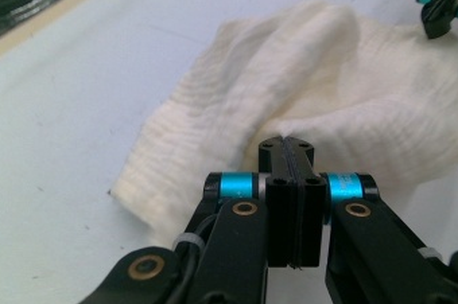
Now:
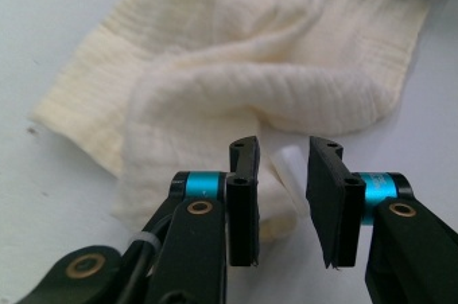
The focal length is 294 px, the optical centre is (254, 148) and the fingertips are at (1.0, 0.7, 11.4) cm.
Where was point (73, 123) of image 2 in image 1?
[135, 198]
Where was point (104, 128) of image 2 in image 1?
[154, 197]
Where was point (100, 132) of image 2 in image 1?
[151, 201]
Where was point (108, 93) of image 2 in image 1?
[163, 164]
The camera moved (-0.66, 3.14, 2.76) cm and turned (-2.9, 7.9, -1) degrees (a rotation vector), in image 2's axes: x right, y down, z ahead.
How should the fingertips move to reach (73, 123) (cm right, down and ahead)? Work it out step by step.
In image 1: (135, 198)
Lens distortion: small
With the camera's turn undone = (135, 198) rotated by (2.9, -7.9, 1) degrees = (85, 183)
Disparity in y = 183 − 123 = 60 px
Pixels from centre = 183 − 148 = 35 px
Depth = (focal length × move down − pixels from centre × move ahead) / disparity = (294 × 3.14 − 35 × 2.76) / 60 = (923.16 − 96.6) / 60 = 826.56 / 60 = 13.8 cm
Right of the camera = (x − centre x) × depth / focal length = (73 − 254) × 13.8 / 294 = -8.5 cm
Down from the camera = (y − centre y) × depth / focal length = (123 − 148) × 13.8 / 294 = -1.2 cm
From the fingertips = (right, down, depth) − fingertips = (-8.5, -1.2, 13.8) − (1.0, 0.7, 11.4) = (-9.5, -1.9, 2.4) cm
Would closing now pinch that exact spot? no
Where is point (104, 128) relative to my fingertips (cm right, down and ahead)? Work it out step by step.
In image 1: (154, 197)
Lens distortion: small
With the camera's turn undone = (154, 197) rotated by (2.9, -7.9, 1) degrees = (106, 182)
Disparity in y = 182 − 128 = 54 px
Pixels from centre = 182 − 148 = 34 px
Depth = (focal length × move down − pixels from centre × move ahead) / disparity = (294 × 3.14 − 34 × 2.76) / 54 = (923.16 − 93.84) / 54 = 829.32 / 54 = 15.4 cm
Right of the camera ≈ -8.0 cm
Down from the camera ≈ -1.0 cm
From the fingertips = (right, down, depth) − fingertips = (-8.0, -1.0, 15.4) − (1.0, 0.7, 11.4) = (-9.0, -1.7, 4.0) cm
Would closing now pinch that exact spot? no
